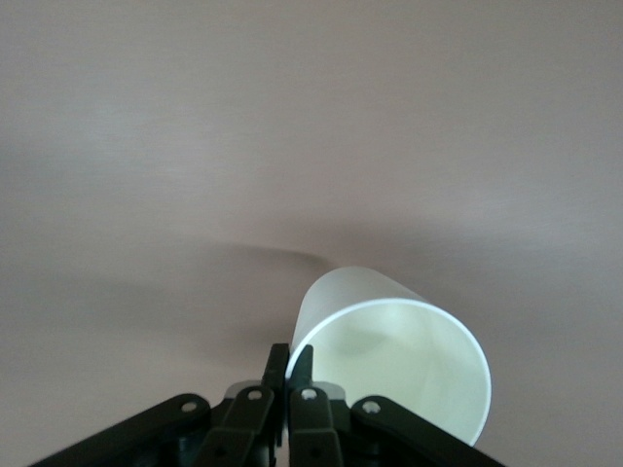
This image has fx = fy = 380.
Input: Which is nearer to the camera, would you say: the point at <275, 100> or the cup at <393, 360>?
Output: The cup at <393, 360> is the nearer one.
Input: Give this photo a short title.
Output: Gripper at a white cup's rim
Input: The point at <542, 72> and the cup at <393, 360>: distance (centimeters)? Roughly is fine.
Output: The distance is about 21 cm.
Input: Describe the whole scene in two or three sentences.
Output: A black gripper reaches in from the bottom of the photo, with its fingers at the rim of a plain white cup. The open end of the cup faces the camera. Behind it is a smooth, plain greyish-beige surface with soft shadows.
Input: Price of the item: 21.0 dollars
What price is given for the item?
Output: The price given is 21.0 dollars.
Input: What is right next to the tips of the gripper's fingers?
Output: The rim of a white cup is right next to the fingertips.
